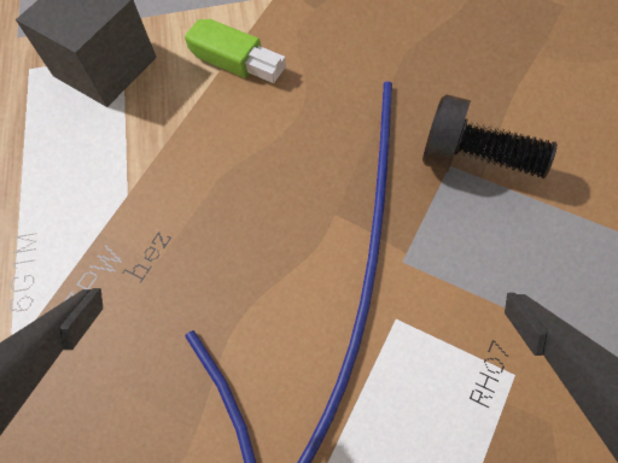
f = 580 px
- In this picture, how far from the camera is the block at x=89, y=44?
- Maybe 24.8 centimetres.
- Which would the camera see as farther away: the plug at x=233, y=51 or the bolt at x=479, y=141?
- The plug is the more distant one.
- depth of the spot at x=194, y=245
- Estimated at 24.0 centimetres.
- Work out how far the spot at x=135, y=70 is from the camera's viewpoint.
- Roughly 28.1 centimetres from the viewpoint.
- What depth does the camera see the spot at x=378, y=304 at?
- Roughly 22.5 centimetres from the viewpoint.
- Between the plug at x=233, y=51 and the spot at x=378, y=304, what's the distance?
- Somewhere around 13.6 centimetres.
